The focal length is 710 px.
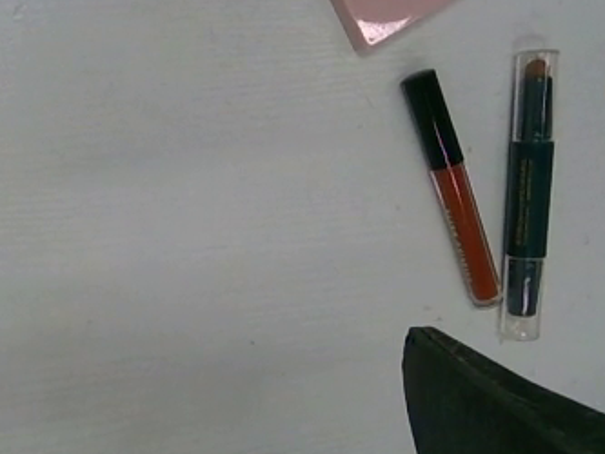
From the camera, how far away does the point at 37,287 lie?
9.70 inches

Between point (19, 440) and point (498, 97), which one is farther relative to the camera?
point (498, 97)

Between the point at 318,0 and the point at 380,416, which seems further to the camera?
the point at 380,416

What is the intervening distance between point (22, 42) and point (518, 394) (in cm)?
19.8

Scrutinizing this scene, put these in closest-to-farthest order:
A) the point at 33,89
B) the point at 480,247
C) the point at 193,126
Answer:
the point at 33,89 → the point at 193,126 → the point at 480,247

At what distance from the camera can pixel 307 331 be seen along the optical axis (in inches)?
11.44

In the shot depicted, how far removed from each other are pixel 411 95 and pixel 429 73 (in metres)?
0.010

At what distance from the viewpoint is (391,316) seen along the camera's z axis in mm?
304

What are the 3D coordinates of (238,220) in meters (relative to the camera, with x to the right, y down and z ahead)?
(-0.025, -0.002, 0.272)

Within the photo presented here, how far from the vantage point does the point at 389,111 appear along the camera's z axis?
28.9 cm

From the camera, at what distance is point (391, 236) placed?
0.978ft

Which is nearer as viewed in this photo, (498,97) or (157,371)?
(157,371)

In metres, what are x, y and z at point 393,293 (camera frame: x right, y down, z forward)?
(0.037, 0.028, 0.303)

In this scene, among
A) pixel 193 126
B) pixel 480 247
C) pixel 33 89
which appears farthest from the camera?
pixel 480 247

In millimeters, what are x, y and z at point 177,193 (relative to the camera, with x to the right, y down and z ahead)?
(-47, -12, 261)

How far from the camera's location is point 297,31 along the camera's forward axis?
0.882 feet

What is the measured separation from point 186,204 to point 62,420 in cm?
9.4

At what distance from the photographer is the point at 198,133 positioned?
261mm

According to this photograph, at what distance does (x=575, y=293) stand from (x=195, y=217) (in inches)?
7.20

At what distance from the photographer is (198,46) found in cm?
25.6

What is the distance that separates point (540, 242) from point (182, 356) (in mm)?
156

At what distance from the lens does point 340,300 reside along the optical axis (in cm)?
29.4
